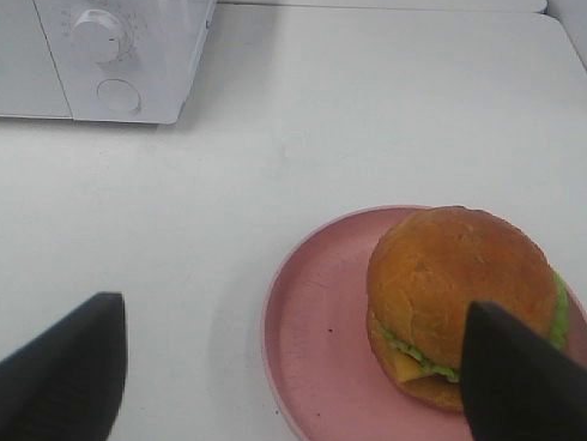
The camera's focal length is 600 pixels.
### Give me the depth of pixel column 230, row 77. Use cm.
59 centimeters, roughly.

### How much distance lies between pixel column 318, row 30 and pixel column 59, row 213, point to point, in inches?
I get 13 inches.

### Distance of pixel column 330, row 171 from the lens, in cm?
51 centimeters or so.

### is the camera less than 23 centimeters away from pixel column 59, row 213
No

